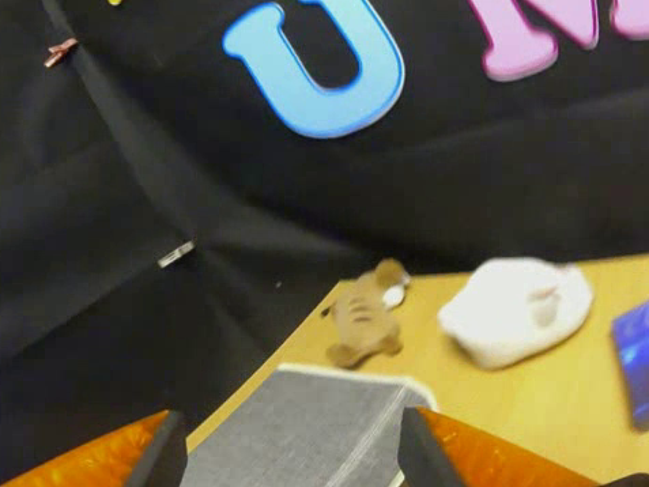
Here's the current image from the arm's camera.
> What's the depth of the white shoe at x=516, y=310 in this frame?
About 484 millimetres
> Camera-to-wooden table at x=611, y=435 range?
About 347 millimetres
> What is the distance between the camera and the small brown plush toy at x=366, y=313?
About 706 millimetres
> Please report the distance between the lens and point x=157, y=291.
About 1057 millimetres
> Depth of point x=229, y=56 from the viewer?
About 799 millimetres
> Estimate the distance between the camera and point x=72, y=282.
About 949 millimetres
